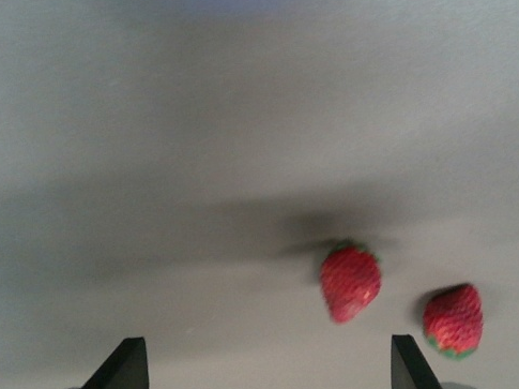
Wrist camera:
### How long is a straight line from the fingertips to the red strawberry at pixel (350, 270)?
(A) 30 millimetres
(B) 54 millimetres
(B) 54 millimetres

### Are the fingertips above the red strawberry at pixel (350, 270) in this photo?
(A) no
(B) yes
(A) no

